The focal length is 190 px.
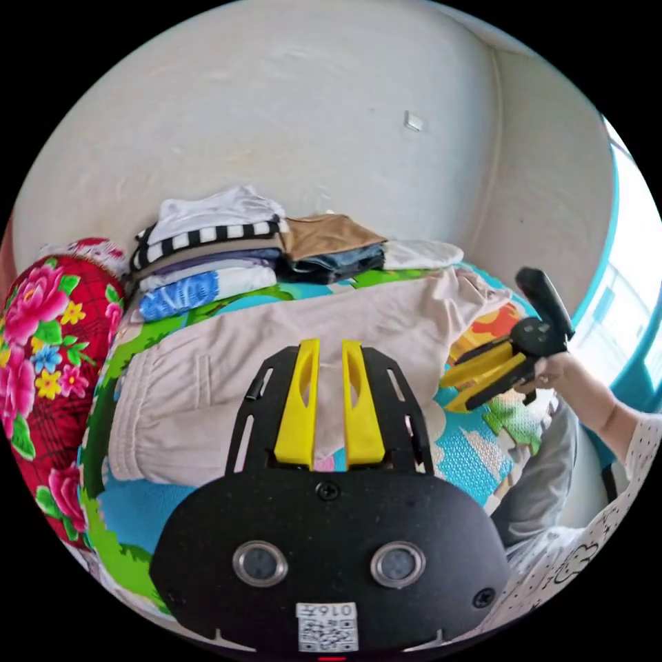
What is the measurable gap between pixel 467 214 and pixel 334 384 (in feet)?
5.731

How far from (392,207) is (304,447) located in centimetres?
119.5

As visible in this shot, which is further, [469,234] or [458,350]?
[469,234]

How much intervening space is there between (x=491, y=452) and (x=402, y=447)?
32.2 cm

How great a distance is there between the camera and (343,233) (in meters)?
0.633

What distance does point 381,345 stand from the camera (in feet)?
1.273

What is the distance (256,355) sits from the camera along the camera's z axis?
33.5 centimetres

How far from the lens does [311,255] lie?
52.8 centimetres

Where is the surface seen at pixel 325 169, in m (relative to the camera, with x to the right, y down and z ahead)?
(-0.033, -0.737, 0.669)

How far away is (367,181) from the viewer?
77.0 centimetres

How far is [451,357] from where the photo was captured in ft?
1.225

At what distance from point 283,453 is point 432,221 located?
148.0cm

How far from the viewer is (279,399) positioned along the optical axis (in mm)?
80

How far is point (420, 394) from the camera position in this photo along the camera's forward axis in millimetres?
303

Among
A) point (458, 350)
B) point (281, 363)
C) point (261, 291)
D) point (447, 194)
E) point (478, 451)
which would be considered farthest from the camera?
point (447, 194)

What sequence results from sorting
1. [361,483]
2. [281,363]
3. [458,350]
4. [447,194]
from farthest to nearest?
[447,194] > [458,350] > [281,363] > [361,483]

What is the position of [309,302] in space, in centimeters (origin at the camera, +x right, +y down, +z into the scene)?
(-6.0, -8.9, 48.8)

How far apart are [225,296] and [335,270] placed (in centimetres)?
33.2

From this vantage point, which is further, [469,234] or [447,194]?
[469,234]

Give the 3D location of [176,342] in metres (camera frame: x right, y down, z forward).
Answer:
(-0.338, 0.011, 0.342)

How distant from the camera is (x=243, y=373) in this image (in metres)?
0.304

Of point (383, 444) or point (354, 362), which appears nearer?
point (383, 444)

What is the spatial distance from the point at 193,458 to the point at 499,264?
2.113 metres
